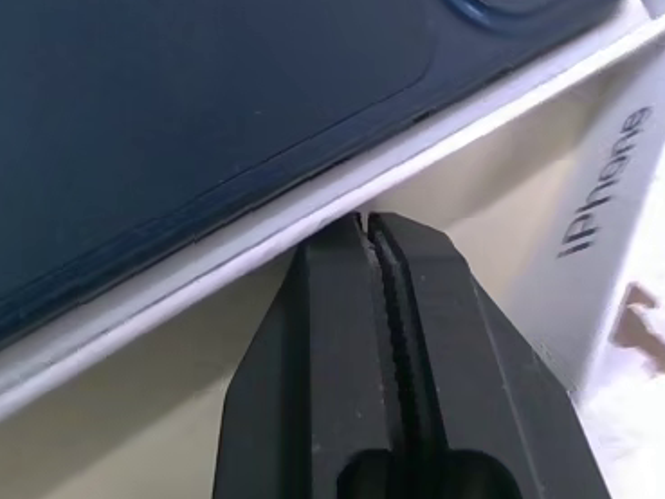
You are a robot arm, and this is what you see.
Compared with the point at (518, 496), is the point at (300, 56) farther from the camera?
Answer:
yes
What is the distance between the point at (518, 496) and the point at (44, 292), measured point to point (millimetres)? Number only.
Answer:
47
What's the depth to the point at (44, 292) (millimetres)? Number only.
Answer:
70
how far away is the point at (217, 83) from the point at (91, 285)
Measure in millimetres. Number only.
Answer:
27
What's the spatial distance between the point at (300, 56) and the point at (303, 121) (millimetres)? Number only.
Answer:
8
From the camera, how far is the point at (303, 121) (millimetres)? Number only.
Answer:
83
